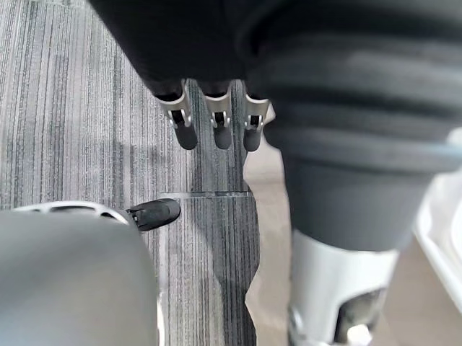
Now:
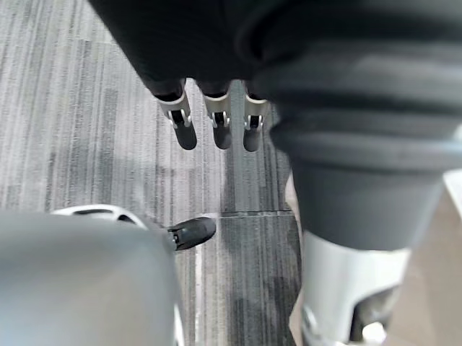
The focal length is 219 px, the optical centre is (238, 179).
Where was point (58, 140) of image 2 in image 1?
[2, 111]
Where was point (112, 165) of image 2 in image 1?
[63, 139]
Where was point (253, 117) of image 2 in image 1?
on the gripper
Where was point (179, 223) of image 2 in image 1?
[140, 203]
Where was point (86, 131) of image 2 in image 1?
[34, 101]
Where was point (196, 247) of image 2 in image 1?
[160, 228]
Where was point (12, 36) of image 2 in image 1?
out of view
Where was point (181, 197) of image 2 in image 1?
[143, 176]
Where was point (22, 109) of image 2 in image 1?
out of view
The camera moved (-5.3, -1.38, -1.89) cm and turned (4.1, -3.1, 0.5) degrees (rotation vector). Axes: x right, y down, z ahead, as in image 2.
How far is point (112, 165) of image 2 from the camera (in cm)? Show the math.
In image 1: (63, 139)
Lens distortion: small
Without the rotation = (63, 139) rotated by (-4.1, 3.1, -0.5) degrees = (83, 158)
Disparity in x = 83 − 112 = -29 px
Pixels from centre = 83 − 238 = -155 px
Depth = (focal length × move right − pixels from centre × move ahead) ÷ disparity = (219 × (-5.3) − (-155) × (-1.89)) ÷ (-29) = (-1160.7 − 292.95) ÷ (-29) = -1453.65 ÷ (-29) = 50.1 cm
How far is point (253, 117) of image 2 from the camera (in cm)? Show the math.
In image 1: it moves with the camera, so can't triangulate
Depth ≈ 15.1 cm
